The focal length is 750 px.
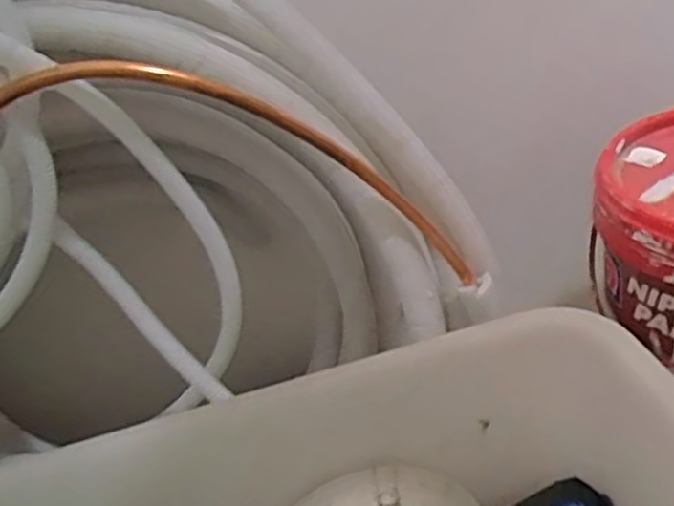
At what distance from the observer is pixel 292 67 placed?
672 millimetres

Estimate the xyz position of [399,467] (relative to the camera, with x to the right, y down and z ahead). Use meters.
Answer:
(0.049, 0.167, 0.588)

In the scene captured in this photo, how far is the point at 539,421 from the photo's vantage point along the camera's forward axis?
61.2 centimetres

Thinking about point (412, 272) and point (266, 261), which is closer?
point (412, 272)

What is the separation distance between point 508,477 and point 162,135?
1.442 feet

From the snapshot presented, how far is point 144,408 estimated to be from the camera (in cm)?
101.6

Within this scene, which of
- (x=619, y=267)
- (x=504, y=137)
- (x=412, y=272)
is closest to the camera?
(x=412, y=272)

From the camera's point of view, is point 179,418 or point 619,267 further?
point 619,267

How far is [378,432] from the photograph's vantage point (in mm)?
605

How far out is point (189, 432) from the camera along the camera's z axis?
59.3 cm

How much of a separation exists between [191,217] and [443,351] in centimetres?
23.7

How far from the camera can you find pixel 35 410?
0.875 metres

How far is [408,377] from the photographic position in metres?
0.605

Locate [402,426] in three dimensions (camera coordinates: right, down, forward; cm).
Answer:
(5.4, 14.0, 60.9)

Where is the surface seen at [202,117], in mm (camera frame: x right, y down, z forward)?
(-133, -135, 765)

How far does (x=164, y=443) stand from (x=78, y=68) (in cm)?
28.3

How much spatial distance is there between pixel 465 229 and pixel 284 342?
0.327 m

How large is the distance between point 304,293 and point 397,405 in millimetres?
353

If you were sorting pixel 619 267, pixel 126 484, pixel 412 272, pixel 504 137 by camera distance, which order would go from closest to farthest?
pixel 126 484, pixel 412 272, pixel 619 267, pixel 504 137

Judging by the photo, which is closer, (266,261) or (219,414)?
(219,414)

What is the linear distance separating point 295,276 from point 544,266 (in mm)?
398

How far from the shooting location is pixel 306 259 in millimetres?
937

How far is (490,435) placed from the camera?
0.618 meters
